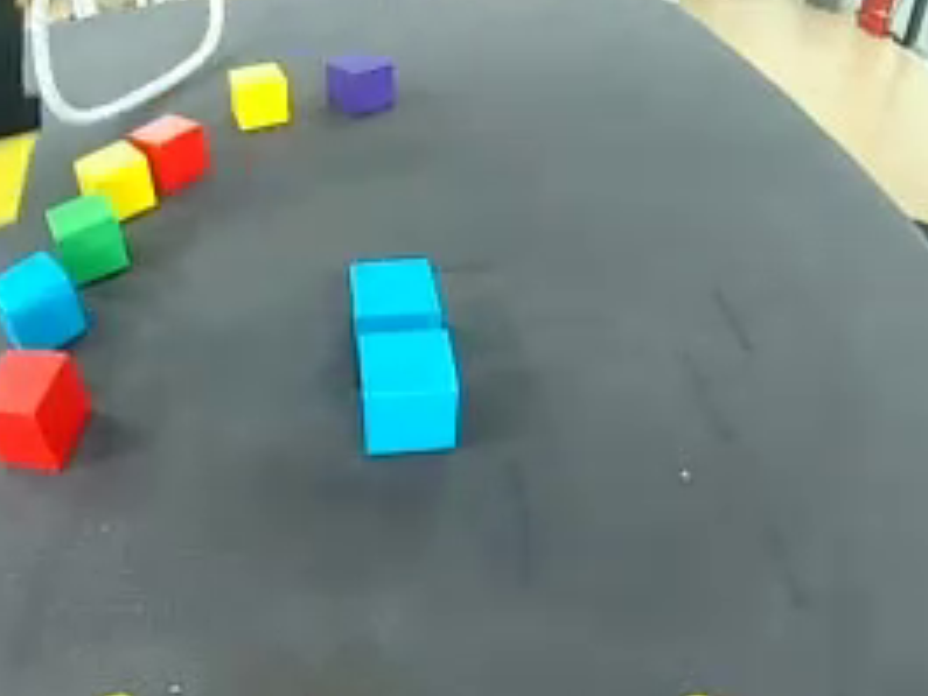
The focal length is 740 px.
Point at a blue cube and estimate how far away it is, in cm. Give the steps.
Location: (407, 372)
Endpoints: (405, 329), (413, 452)
Apparent size = sqrt((413 - 405)**2 + (452 - 329)**2) = 123 px
Actual size ~ 4.0 cm
Depth = focal length * actual size / apparent size = 740 * 4.0 / 123 = 24.1 cm
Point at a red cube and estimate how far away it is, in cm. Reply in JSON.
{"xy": [29, 407], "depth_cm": 22.0}
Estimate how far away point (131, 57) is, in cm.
50.1
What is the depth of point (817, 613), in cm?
21.1
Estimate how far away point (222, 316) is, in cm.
29.4
